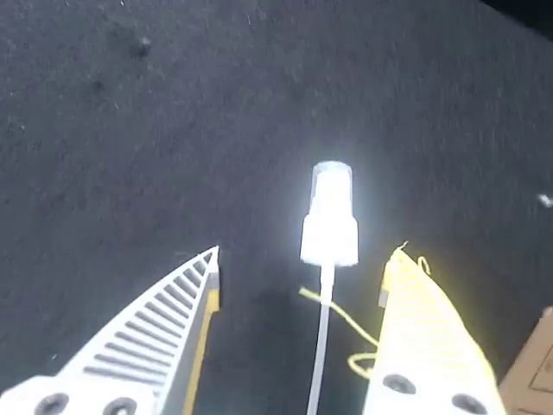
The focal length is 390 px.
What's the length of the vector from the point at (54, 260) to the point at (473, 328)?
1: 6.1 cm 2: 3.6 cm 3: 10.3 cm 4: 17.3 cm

4

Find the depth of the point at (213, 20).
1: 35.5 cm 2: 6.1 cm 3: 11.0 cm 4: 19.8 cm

4

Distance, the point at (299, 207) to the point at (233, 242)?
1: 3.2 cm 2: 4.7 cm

1

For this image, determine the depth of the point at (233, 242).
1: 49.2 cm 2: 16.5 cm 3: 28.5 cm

2

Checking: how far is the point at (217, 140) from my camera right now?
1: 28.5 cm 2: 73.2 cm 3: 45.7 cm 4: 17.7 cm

4

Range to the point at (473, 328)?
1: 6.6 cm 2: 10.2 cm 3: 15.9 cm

3

